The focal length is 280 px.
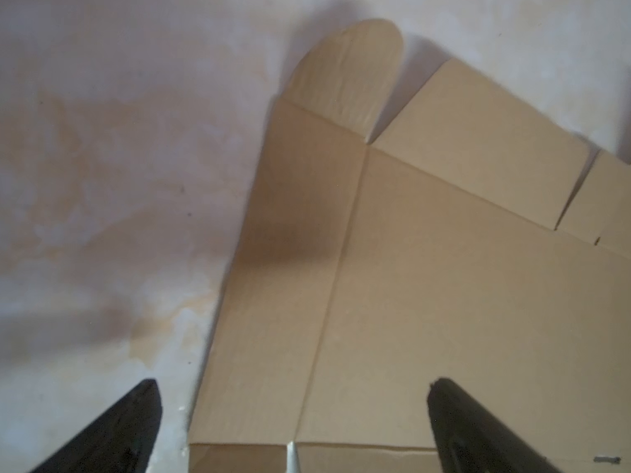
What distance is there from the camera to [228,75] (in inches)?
4.67

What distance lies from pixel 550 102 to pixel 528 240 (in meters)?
0.09

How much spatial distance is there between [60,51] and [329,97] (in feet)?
0.35

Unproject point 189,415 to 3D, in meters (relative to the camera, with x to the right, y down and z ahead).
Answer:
(-0.056, 0.074, 0.120)

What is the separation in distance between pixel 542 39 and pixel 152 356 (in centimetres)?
28.0

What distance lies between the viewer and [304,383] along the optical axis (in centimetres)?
14.0

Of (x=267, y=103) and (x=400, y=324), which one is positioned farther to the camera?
(x=400, y=324)

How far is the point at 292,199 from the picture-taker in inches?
5.21

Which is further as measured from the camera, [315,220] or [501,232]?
[501,232]

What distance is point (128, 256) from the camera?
10.8cm

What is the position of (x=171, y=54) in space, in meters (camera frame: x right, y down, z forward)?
(-0.059, -0.069, 0.110)

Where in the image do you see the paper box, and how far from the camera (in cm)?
(451, 293), 17.2 cm

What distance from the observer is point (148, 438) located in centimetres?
8.5

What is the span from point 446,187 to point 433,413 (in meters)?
0.11

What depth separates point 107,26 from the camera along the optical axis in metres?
0.10

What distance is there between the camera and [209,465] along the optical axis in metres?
0.12

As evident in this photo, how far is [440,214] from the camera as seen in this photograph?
166mm

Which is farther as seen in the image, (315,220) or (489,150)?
(489,150)
